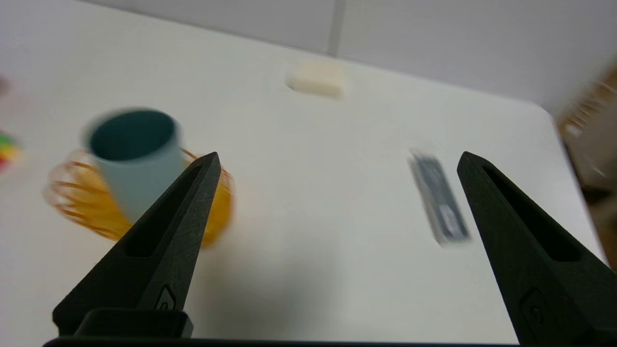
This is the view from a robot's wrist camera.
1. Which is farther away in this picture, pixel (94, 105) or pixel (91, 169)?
pixel (94, 105)
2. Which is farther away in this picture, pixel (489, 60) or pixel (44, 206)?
pixel (489, 60)
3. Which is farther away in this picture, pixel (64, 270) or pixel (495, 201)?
pixel (64, 270)
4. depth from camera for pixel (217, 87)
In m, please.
0.490 m
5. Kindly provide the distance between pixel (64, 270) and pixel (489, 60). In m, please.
0.641 m
